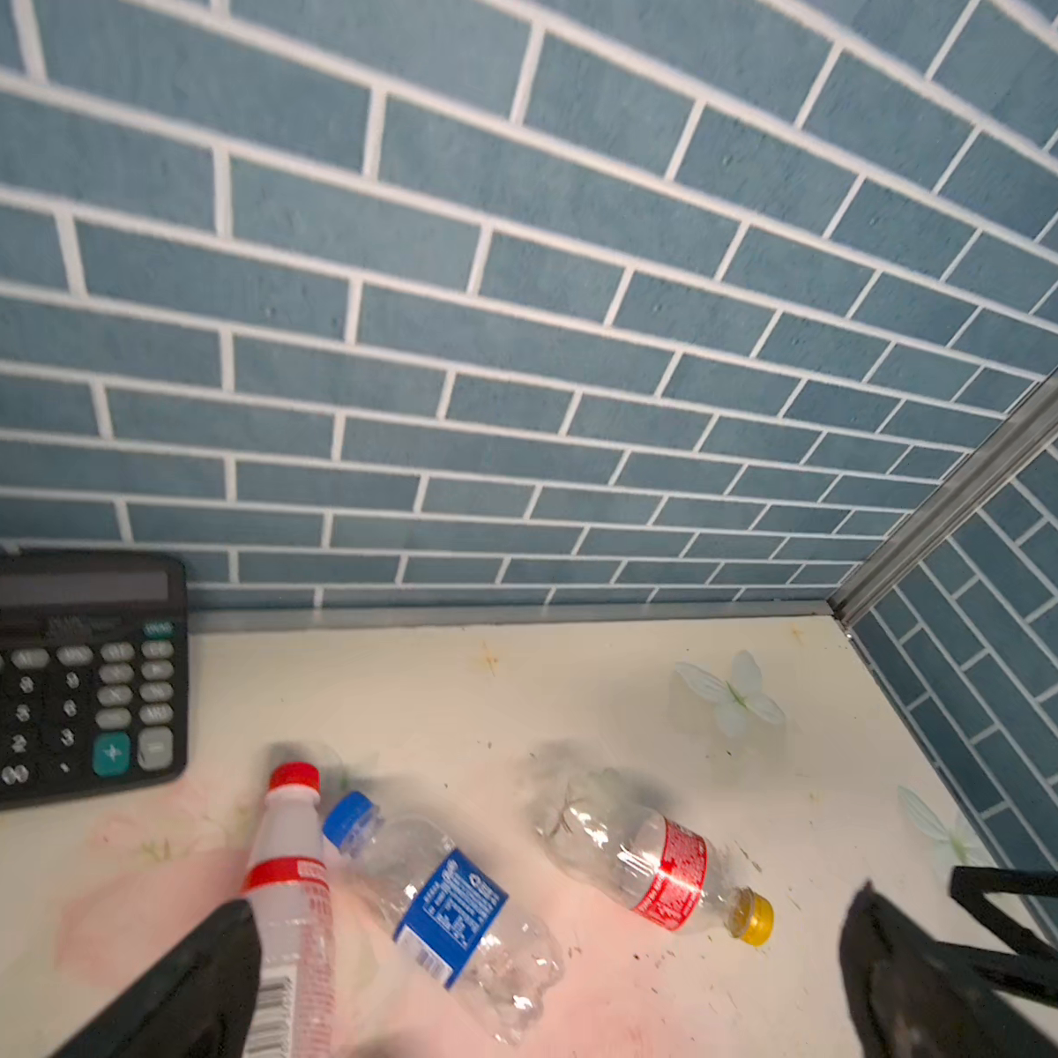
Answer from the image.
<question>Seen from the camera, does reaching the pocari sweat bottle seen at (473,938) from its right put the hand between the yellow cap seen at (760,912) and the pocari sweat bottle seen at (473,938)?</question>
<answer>yes</answer>
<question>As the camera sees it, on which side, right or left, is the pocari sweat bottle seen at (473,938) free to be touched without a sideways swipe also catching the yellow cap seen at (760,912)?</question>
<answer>left</answer>
